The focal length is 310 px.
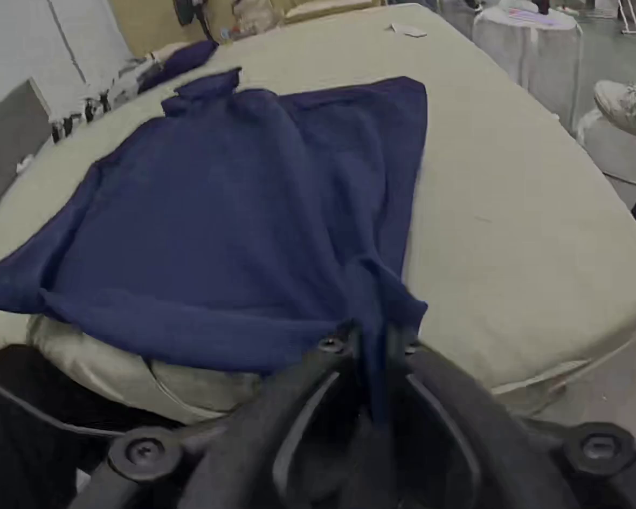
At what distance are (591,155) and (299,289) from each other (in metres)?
1.122

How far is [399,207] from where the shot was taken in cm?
25.1

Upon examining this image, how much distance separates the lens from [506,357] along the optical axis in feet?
0.544

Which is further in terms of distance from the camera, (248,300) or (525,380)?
(248,300)

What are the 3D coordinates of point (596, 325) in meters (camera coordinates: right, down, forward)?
(0.188, 0.062, 0.152)

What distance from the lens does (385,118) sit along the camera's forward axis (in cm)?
32.6

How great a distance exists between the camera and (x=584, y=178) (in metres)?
0.216

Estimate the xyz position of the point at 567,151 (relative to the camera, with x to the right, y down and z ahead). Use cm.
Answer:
(26.6, -10.1, 24.0)

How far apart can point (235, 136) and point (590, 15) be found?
3.650 m

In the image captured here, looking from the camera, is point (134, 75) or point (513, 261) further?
point (134, 75)

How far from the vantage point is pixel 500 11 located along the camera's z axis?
0.603m

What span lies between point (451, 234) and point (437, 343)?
93mm

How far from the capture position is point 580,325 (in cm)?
15.7

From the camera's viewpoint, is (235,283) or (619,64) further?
(619,64)

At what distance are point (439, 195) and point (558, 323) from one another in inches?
5.96

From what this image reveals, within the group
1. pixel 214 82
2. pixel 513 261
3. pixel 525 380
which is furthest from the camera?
pixel 214 82

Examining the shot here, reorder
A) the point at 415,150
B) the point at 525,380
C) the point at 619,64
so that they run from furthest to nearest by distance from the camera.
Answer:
the point at 619,64 → the point at 415,150 → the point at 525,380

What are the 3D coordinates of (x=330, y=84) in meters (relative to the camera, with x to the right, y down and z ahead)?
(0.014, -0.286, 0.466)

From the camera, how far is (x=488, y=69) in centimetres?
38.1

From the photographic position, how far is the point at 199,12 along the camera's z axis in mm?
1524

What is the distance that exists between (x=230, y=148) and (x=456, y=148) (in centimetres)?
27.2

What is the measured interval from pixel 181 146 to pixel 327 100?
0.222 meters

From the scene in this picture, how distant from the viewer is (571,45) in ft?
1.746
